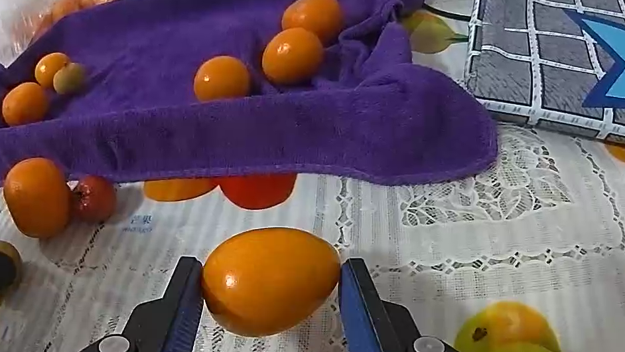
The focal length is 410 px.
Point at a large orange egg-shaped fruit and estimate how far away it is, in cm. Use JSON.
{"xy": [265, 280], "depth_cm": 10.5}
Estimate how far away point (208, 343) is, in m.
0.14
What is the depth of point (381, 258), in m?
0.15
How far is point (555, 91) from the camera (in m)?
0.16
